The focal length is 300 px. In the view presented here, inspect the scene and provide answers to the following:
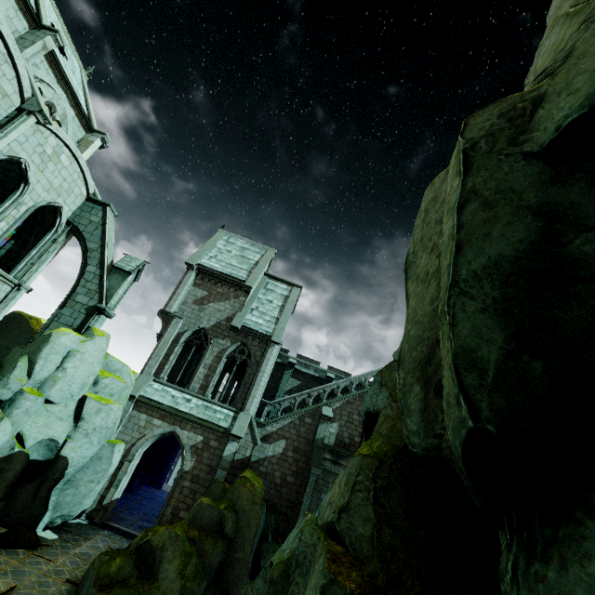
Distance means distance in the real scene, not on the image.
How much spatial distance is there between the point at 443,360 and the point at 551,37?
17.5 ft

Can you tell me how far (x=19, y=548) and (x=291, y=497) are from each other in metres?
12.8

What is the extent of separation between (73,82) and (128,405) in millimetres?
21589

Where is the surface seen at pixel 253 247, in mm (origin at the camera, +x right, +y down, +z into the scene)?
(-3973, -4475, 26766)

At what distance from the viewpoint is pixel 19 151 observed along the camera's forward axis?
13.5 metres

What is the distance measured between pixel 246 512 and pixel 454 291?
15.9m

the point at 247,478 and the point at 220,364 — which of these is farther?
the point at 220,364

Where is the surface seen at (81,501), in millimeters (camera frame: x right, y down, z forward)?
(-9865, 9314, 13578)

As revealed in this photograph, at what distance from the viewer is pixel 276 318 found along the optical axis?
2303cm

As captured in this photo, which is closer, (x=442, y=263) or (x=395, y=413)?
(x=442, y=263)

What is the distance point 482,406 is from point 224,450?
17896 millimetres

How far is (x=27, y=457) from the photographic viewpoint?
12.0m

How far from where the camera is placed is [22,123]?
12.7 meters

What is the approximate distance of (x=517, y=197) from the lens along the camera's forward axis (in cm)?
320

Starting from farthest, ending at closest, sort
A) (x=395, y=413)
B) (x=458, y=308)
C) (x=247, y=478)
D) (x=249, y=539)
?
(x=247, y=478) > (x=249, y=539) > (x=395, y=413) > (x=458, y=308)

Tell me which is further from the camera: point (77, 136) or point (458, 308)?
point (77, 136)

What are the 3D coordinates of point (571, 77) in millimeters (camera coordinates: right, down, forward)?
(3032, -2435, 3295)

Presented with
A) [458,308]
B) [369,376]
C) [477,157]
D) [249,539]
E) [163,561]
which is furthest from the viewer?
[369,376]

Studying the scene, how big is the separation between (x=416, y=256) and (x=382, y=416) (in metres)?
3.49

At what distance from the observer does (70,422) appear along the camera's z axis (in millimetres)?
13477

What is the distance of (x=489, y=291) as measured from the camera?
288 cm

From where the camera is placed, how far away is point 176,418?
1805 centimetres

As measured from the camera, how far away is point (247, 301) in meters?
23.3
